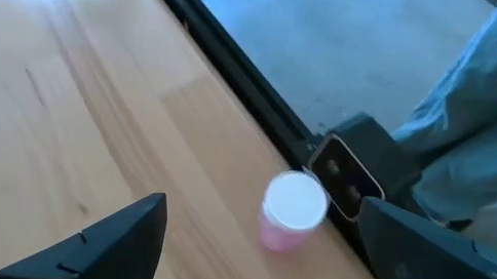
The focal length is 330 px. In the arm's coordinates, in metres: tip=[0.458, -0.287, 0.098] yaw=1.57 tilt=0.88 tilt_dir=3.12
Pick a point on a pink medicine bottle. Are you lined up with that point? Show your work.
Pink medicine bottle: pixel (293, 210)
Spot straight below the gripper: (248, 271)
Offset right in the picture: about 0.016 m
Offset up in the picture: about 0.013 m
Picture right, in the arm's axes = (cos(yaw), sin(yaw)) = (cos(1.57), sin(1.57)) = (0.001, 1.000)
Picture up, in the arm's axes = (-sin(yaw), cos(yaw)) = (-1.000, 0.001)
Move = offset right * picture right + offset up * picture up = 0.016 * (0.001, 1.000) + 0.013 * (-1.000, 0.001) = (-0.013, 0.016) m
Goal = tip + move = (0.458, -0.287) + (-0.013, 0.016) = (0.445, -0.271) m
Length of the move = sqrt((-0.013)^2 + 0.016^2) = 0.021 m
Lined up (within 0.02 m)? 0.021 >= 0.02, so no
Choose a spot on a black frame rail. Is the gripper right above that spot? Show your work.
Black frame rail: pixel (252, 89)
Spot straight below the gripper: (248, 271)
Offset right in the picture: about 0.005 m
Offset up in the picture: about 0.132 m
Picture right, in the arm's axes = (cos(yaw), sin(yaw)) = (cos(1.57), sin(1.57)) = (0.001, 1.000)
Picture up, in the arm's axes = (-sin(yaw), cos(yaw)) = (-1.000, 0.001)
Move = offset right * picture right + offset up * picture up = 0.005 * (0.001, 1.000) + 0.132 * (-1.000, 0.001) = (-0.132, 0.005) m
Goal = tip + move = (0.458, -0.287) + (-0.132, 0.005) = (0.326, -0.282) m
Length of the move = sqrt((-0.132)^2 + 0.005^2) = 0.132 m
Lined up (within 0.02 m)? 0.132 >= 0.02, so no
